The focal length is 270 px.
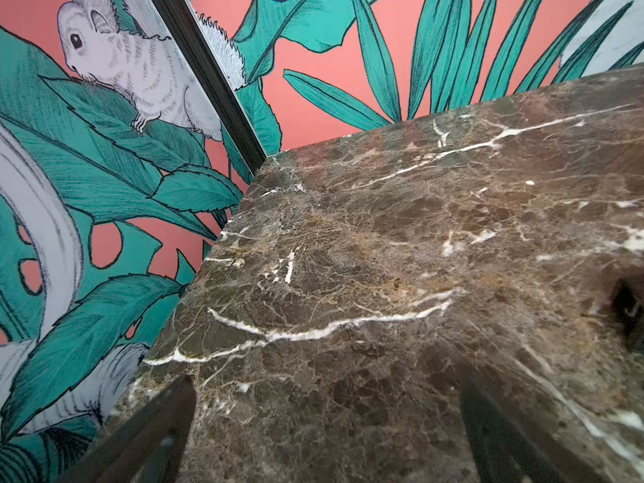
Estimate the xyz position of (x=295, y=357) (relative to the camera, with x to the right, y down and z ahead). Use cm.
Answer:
(-2.0, 8.3, 21.2)

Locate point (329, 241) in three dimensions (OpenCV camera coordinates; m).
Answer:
(0.008, 0.000, 0.285)

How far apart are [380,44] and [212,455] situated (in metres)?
0.460

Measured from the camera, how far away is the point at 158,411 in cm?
7.6

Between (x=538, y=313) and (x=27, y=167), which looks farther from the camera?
(x=27, y=167)

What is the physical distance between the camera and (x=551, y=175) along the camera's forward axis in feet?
0.772

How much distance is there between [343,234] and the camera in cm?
28.3

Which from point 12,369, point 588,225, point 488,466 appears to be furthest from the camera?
point 12,369

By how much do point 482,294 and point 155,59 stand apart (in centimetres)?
47.2

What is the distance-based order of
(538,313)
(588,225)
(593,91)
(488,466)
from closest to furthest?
(488,466) < (538,313) < (588,225) < (593,91)

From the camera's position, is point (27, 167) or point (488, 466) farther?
point (27, 167)

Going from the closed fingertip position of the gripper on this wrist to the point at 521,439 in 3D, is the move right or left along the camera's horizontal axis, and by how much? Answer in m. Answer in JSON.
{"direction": "right", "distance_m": 0.050}

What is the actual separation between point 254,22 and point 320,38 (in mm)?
100

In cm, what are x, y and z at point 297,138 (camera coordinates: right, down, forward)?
(-4.4, -17.8, 49.6)

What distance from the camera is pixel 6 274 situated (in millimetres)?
230

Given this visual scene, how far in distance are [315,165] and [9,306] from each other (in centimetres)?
34.3

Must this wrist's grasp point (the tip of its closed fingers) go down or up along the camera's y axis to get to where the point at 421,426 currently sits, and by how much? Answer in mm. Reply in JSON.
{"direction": "down", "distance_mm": 50}

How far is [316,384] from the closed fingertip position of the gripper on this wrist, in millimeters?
107

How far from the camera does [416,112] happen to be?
1.371ft

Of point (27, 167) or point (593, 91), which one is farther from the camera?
point (593, 91)

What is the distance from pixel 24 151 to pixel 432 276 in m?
0.370

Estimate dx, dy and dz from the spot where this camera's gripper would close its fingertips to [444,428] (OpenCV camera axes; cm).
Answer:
(6.7, 4.8, 5.6)

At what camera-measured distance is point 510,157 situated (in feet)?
0.879

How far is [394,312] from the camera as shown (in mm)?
207

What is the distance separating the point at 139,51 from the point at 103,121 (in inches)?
4.57

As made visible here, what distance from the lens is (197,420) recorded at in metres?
0.208

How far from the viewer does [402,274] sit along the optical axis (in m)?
0.225
